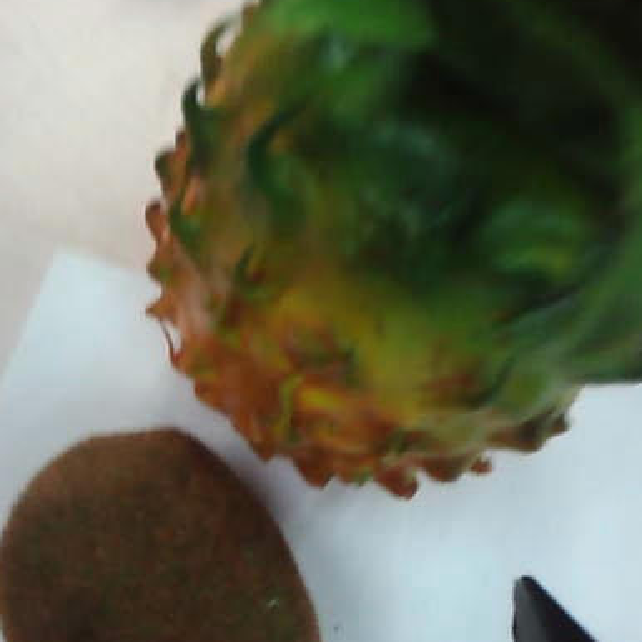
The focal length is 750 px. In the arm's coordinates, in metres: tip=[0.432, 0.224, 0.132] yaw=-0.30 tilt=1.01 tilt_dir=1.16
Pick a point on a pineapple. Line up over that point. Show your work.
Pineapple: at (469, 157)
Where the gripper would land: (199, 604)
Offset right in the picture ≈ 0.025 m
Offset up in the picture ≈ 0.048 m
Picture right, in the arm's axes = (cos(yaw), sin(yaw)) = (cos(-0.30), sin(-0.30)) = (0.955, -0.296)
Picture up, in the arm's axes = (-sin(yaw), cos(yaw)) = (0.296, 0.955)
Move = offset right × picture right + offset up × picture up = 0.025 × (0.955, -0.296) + 0.048 × (0.296, 0.955) = (0.038, 0.038) m
Goal = tip + move = (0.432, 0.224) + (0.038, 0.038) = (0.470, 0.262) m
Distance to move = √(0.038² + 0.038²) = 0.054 m
Already lined up (within 0.02 m)? 0.054 ≥ 0.02, so no
